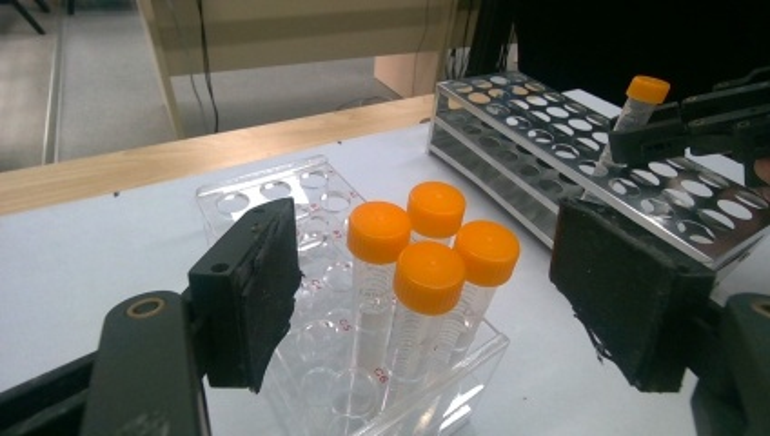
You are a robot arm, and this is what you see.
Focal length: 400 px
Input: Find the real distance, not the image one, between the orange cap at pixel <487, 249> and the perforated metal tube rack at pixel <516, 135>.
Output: approximately 7.7 inches
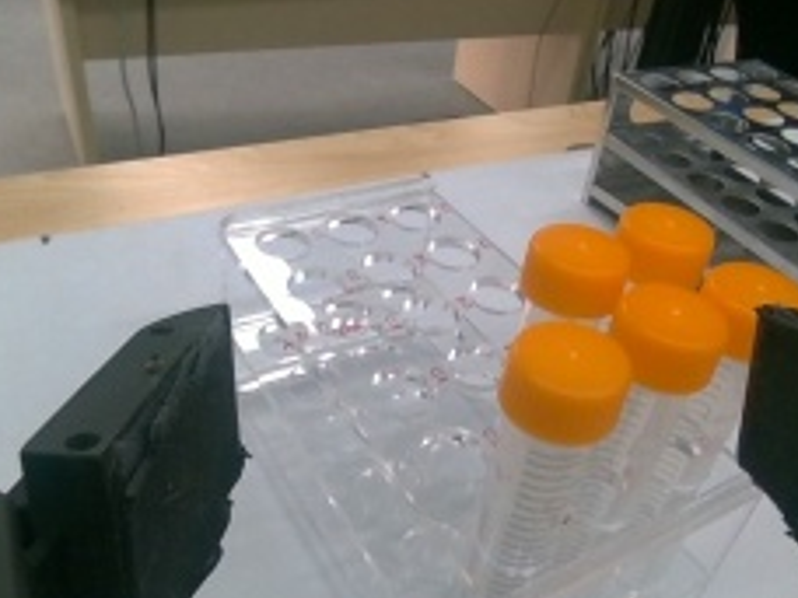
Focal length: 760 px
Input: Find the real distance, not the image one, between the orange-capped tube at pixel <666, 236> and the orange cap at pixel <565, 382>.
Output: approximately 2.2 inches
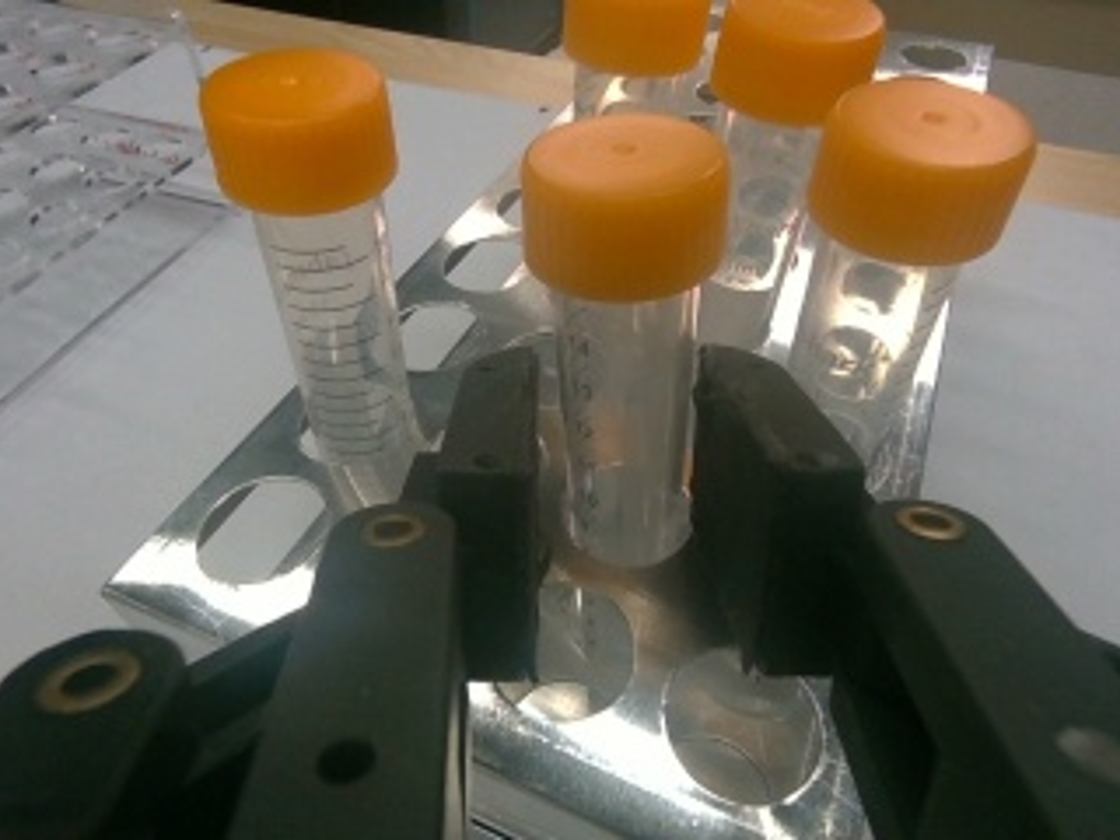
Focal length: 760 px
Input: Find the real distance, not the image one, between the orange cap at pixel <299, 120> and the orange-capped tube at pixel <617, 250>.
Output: approximately 1.6 inches
